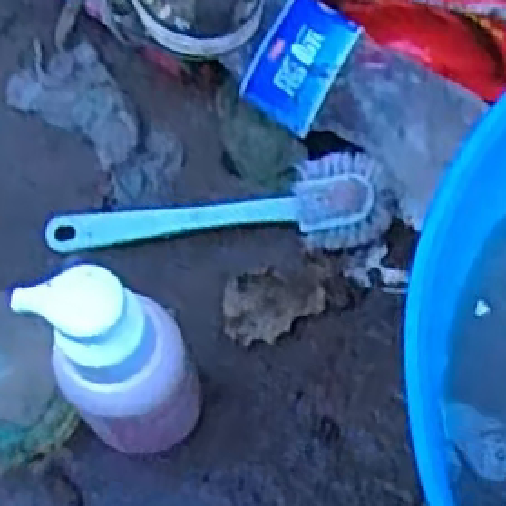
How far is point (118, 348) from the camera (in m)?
0.504
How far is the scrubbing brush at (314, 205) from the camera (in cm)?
63.0
